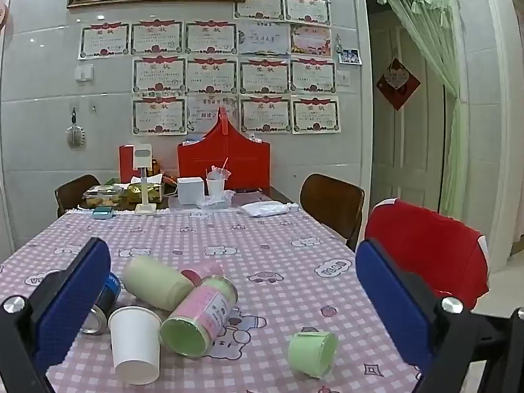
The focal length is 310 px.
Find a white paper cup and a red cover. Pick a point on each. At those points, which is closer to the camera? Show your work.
White paper cup: pixel (134, 325), depth: about 32.6 cm
Red cover: pixel (248, 159), depth: about 137.8 cm
Compare the depths: 32.6 < 137.8
Closer to the camera: white paper cup
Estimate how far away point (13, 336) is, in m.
0.051
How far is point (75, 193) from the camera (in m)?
1.116
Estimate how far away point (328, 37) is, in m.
1.591
